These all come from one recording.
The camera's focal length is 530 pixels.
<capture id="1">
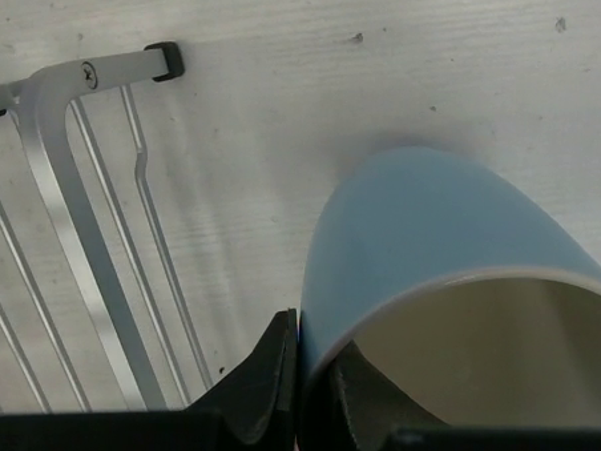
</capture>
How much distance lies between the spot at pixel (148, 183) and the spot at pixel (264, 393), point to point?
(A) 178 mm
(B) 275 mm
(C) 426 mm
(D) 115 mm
A
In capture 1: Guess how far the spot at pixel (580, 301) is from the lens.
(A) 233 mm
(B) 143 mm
B
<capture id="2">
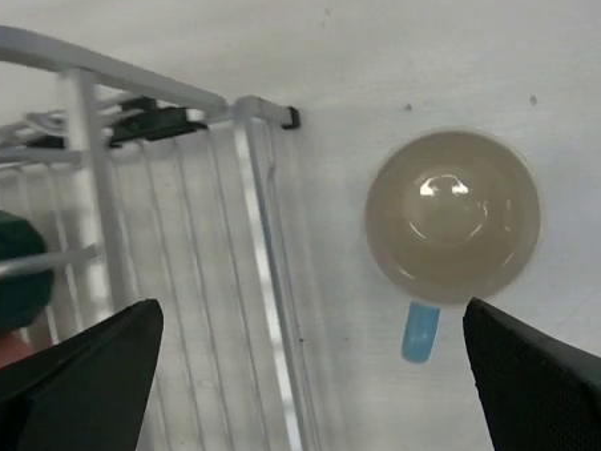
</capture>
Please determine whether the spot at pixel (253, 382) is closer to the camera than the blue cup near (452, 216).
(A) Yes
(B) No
B
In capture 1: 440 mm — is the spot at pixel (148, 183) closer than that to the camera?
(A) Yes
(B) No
A
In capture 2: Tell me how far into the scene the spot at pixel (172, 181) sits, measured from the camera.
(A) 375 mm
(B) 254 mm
A
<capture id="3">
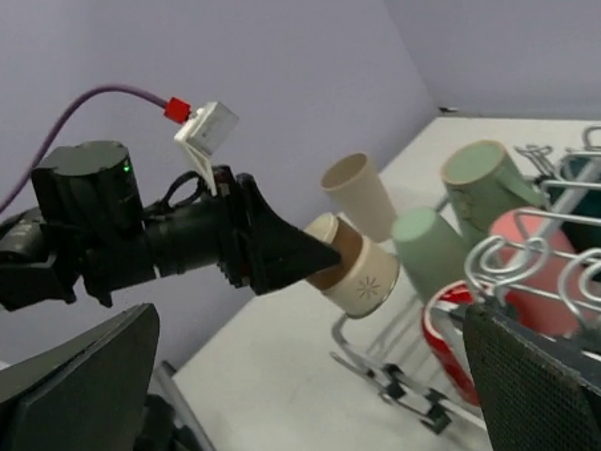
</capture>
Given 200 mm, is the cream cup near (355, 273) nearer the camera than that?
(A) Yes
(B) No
B
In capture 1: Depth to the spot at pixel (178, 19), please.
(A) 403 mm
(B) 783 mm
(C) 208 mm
C
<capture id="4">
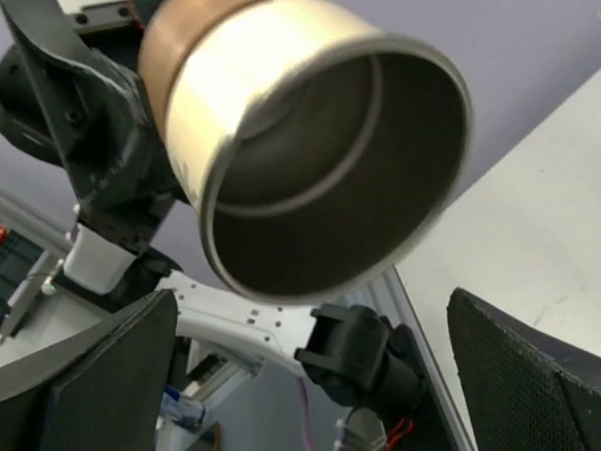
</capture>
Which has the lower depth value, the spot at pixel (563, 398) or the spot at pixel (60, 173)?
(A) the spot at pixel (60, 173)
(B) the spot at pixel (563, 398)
B
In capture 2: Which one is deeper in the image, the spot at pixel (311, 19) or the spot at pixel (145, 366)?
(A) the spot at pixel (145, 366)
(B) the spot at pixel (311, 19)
B
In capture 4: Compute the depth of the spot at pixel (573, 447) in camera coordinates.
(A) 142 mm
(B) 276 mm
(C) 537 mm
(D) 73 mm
D
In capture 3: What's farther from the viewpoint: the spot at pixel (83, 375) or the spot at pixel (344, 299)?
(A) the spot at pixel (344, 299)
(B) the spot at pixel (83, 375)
A
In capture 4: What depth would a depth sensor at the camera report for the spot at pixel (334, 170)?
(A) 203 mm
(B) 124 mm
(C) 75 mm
A
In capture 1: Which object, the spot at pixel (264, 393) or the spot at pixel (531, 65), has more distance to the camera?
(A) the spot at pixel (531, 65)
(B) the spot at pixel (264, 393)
A
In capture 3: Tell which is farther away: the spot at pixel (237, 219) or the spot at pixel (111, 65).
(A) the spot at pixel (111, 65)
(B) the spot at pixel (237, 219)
A
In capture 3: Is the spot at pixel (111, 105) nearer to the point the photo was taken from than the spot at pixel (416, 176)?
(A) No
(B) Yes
B
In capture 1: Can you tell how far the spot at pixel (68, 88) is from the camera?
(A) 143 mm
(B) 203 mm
A
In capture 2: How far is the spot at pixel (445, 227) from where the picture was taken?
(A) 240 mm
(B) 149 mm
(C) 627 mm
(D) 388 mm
A
